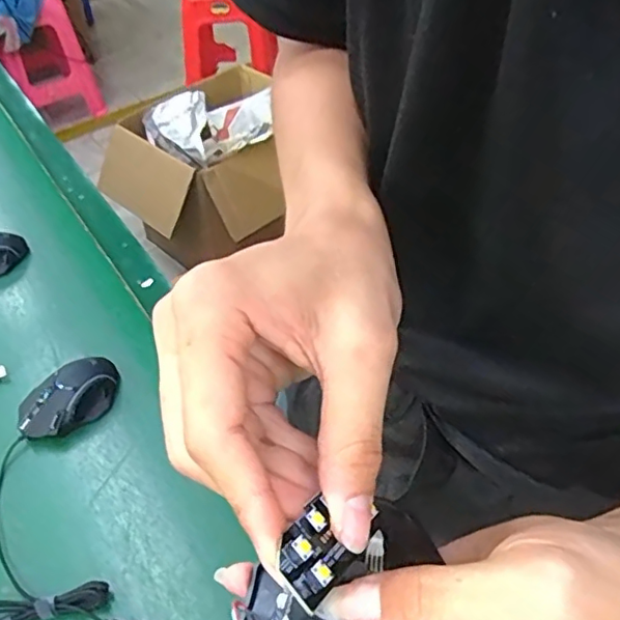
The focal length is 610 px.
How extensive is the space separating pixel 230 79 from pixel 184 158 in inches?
16.01

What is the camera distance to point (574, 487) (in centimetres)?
31.9

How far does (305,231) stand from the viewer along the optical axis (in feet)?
0.72

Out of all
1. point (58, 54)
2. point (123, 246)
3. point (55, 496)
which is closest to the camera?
point (55, 496)

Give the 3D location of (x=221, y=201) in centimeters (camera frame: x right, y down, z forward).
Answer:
(-22.8, -26.9, 155.0)

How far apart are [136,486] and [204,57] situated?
2.12 m

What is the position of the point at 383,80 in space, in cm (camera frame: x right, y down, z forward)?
(3.1, -10.2, 29.1)

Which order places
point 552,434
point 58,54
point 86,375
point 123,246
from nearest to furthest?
1. point 552,434
2. point 86,375
3. point 123,246
4. point 58,54

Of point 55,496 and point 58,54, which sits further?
point 58,54

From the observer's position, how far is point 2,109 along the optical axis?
1118mm

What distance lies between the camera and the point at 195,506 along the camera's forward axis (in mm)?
533

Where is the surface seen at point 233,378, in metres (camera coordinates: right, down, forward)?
(-0.023, 0.021, 0.181)

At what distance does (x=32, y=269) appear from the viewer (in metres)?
0.81

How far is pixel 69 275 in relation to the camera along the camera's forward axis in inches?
31.67

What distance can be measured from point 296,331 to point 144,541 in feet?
1.35

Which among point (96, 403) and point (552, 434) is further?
point (96, 403)

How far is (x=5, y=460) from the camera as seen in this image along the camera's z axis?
589mm

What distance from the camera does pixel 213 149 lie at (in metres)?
1.83

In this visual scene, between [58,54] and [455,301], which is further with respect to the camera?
[58,54]

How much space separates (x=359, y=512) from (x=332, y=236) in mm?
93

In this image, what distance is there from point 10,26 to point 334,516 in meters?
2.52

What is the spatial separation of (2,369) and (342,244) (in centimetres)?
58.1

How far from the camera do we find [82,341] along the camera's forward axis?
69.1 cm
